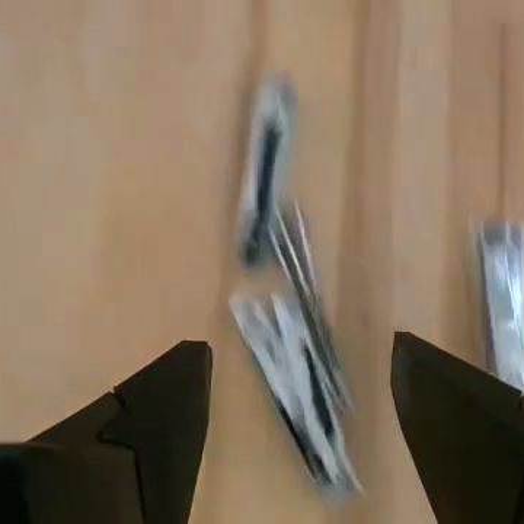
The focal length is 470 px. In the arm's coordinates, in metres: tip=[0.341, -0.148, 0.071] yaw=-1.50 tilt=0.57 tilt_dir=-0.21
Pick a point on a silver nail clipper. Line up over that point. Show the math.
Silver nail clipper: at (288, 357)
Spot straight below the gripper: (248, 355)
Offset right in the picture: about 0.016 m
Offset up in the picture: about -0.001 m
Picture right, in the arm's axes = (cos(yaw), sin(yaw)) = (cos(-1.50), sin(-1.50)) = (0.071, -0.997)
Picture up, in the arm's axes = (-sin(yaw), cos(yaw)) = (0.997, 0.071)
Move = offset right * picture right + offset up * picture up = 0.016 * (0.071, -0.997) + (-0.001) * (0.997, 0.071) = (0.000, -0.016) m
Target = tip + move = (0.341, -0.148) + (0.000, -0.016) = (0.341, -0.164) m
Distance to move = sqrt(0.000^2 + (-0.016)^2) = 0.016 m
Lined up to begin with (within 0.02 m)? 0.016 < 0.02, so yes
